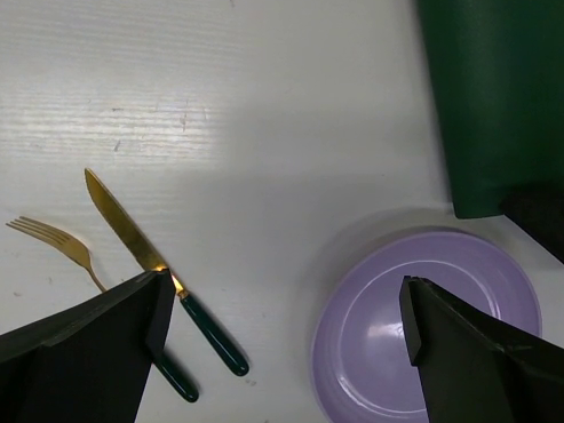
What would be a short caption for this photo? Tabletop with cutlery and a plate
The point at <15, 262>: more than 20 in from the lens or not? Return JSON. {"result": false}
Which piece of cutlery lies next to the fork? The knife lies next to the fork.
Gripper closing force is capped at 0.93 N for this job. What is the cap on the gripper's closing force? The closing force is capped at 0.93 N.
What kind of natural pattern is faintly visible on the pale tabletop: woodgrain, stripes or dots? Woodgrain
